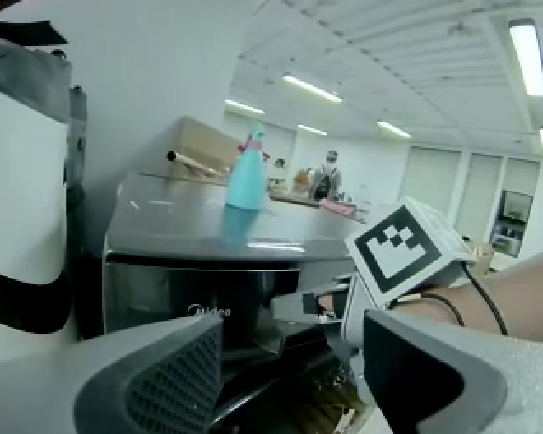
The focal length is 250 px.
The image puts point <170, 186> at a depth of 0.60 metres.
As the crow flies, point <392, 71> to point <252, 69> is 2.47 metres.
Of point <280, 119> and point <270, 40>, the one sitting further away is point <280, 119>.
In this image, the depth of point <443, 293> is roughly 0.16 metres.
